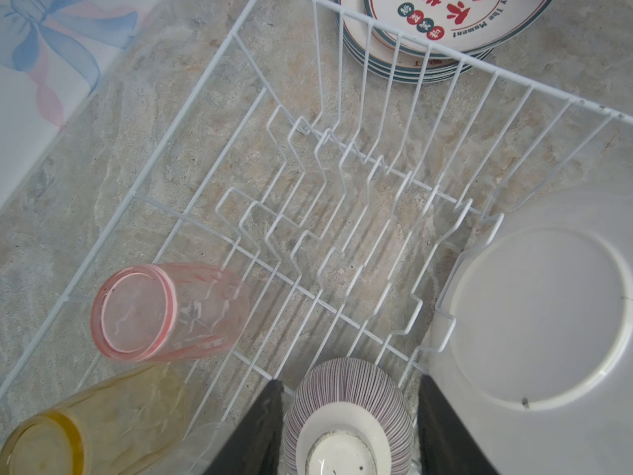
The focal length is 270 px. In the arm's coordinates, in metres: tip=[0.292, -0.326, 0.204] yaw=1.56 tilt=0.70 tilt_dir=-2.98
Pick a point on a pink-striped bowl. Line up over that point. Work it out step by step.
Pink-striped bowl: at (348, 423)
Going straight down, the gripper lands at: (366, 337)
Gap right in the image ≈ -0.011 m
Gap up in the image ≈ -0.050 m
Image right, in the arm's axes = (cos(yaw), sin(yaw)) = (cos(1.56), sin(1.56)) = (0.011, 1.000)
Image up, in the arm's axes = (-sin(yaw), cos(yaw)) = (-1.000, 0.011)
Move = gap right · image right + gap up · image up = -0.011 · (0.011, 1.000) + (-0.050) · (-1.000, 0.011) = (0.050, -0.012) m
New position = tip + move = (0.292, -0.326) + (0.050, -0.012) = (0.342, -0.338) m
Length of the move = √(0.050² + (-0.012)²) = 0.051 m
Lined up before moving (within 0.02 m)? 0.051 ≥ 0.02, so no
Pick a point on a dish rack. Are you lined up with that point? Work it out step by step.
Dish rack: at (332, 186)
Going straight down, the gripper lands at: (366, 337)
Gap right in the image ≈ -0.036 m
Gap up in the image ≈ 0.151 m
Image right, in the arm's axes = (cos(yaw), sin(yaw)) = (cos(1.56), sin(1.56)) = (0.011, 1.000)
Image up, in the arm's axes = (-sin(yaw), cos(yaw)) = (-1.000, 0.011)
Move = gap right · image right + gap up · image up = -0.036 · (0.011, 1.000) + 0.151 · (-1.000, 0.011) = (-0.151, -0.034) m
New position = tip + move = (0.292, -0.326) + (-0.151, -0.034) = (0.141, -0.360) m
Length of the move = √((-0.151)² + (-0.034)²) = 0.155 m
Lined up (within 0.02 m)? 0.155 ≥ 0.02, so no
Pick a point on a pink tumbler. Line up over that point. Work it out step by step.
Pink tumbler: at (170, 311)
Going straight down, the gripper lands at: (366, 337)
Gap right in the image ≈ -0.130 m
Gap up in the image ≈ 0.025 m
Image right, in the arm's axes = (cos(yaw), sin(yaw)) = (cos(1.56), sin(1.56)) = (0.011, 1.000)
Image up, in the arm's axes = (-sin(yaw), cos(yaw)) = (-1.000, 0.011)
Move = gap right · image right + gap up · image up = -0.130 · (0.011, 1.000) + 0.025 · (-1.000, 0.011) = (-0.026, -0.130) m
New position = tip + move = (0.292, -0.326) + (-0.026, -0.130) = (0.266, -0.456) m
Length of the move = √((-0.026)² + (-0.130)²) = 0.133 m
Lined up before moving (within 0.02 m)? 0.133 ≥ 0.02, so no
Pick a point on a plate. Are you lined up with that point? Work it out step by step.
Plate: at (468, 18)
Going straight down, the gripper lands at: (366, 337)
Gap right in the image ≈ 0.122 m
Gap up in the image ≈ 0.318 m
Image right, in the arm's axes = (cos(yaw), sin(yaw)) = (cos(1.56), sin(1.56)) = (0.011, 1.000)
Image up, in the arm's axes = (-sin(yaw), cos(yaw)) = (-1.000, 0.011)
Move = gap right · image right + gap up · image up = 0.122 · (0.011, 1.000) + 0.318 · (-1.000, 0.011) = (-0.317, 0.125) m
New position = tip + move = (0.292, -0.326) + (-0.317, 0.125) = (-0.025, -0.201) m
Length of the move = √((-0.317)² + 0.125²) = 0.341 m
Lined up (within 0.02 m)? 0.341 ≥ 0.02, so no
